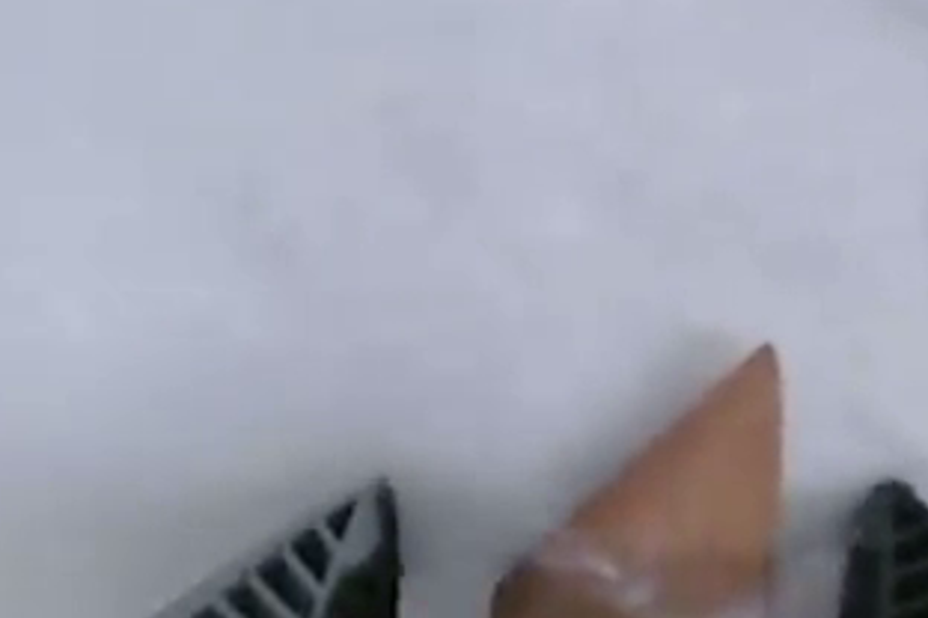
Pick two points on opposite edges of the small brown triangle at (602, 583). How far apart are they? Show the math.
Actual span ≈ 2.5 cm
Edges: (502, 580), (782, 590)
Span in pixels = √((782 - 502)² + (590 - 580)²) = 280 px
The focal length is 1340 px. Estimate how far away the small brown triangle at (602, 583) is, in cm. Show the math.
Distance = focal length × actual span / span in pixels = 1340 × 2.5 / 280 = 12.0 cm
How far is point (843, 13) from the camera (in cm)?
9.8
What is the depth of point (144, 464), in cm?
11.5
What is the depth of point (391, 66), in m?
0.100
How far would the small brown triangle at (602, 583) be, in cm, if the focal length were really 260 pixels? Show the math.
Distance = focal length × actual span / span in pixels = 260 × 2.5 / 280 = 2.3 cm
